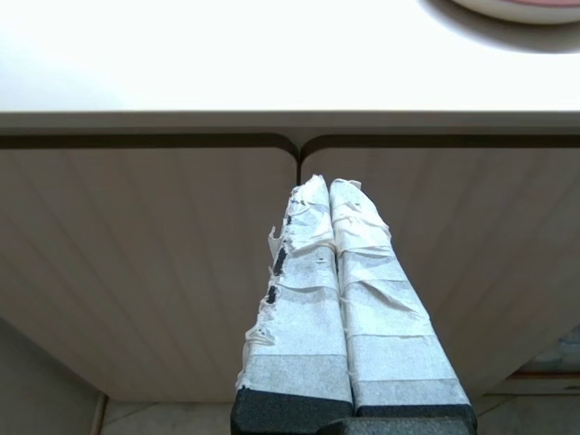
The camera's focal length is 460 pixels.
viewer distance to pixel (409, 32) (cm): 37.0
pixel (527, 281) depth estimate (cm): 53.4
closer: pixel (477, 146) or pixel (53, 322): pixel (477, 146)
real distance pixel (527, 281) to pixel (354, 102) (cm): 35.3
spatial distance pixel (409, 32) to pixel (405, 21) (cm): 1.5
